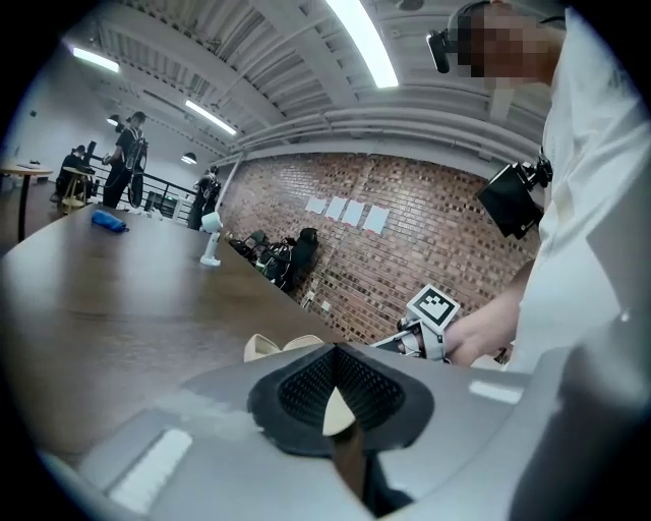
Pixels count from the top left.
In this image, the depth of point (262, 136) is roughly 2588mm.
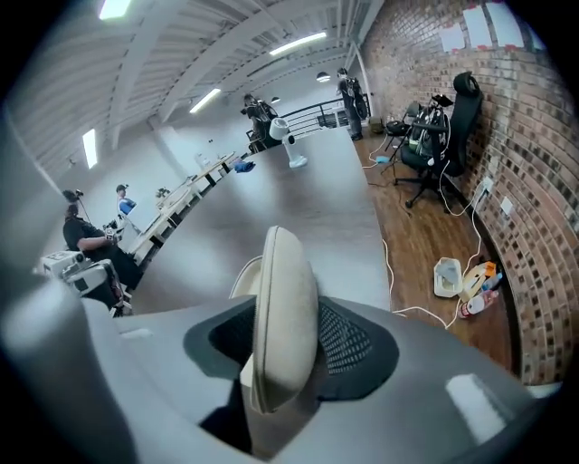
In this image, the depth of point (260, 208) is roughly 361mm.
